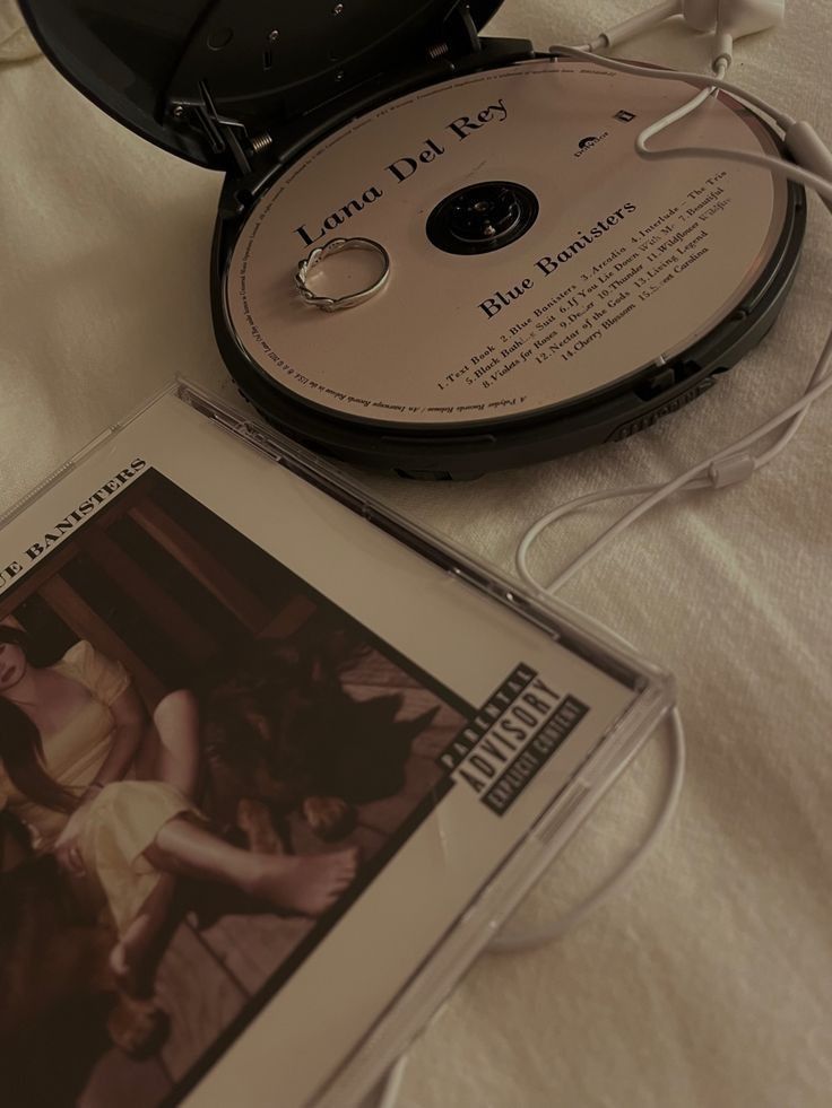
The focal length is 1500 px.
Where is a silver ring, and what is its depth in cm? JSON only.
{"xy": [337, 250], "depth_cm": 32.2}
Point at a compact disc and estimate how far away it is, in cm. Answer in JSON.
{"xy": [504, 250], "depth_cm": 31.1}
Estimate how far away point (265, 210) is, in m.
0.33
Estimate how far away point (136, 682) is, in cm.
27.7
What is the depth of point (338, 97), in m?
0.35
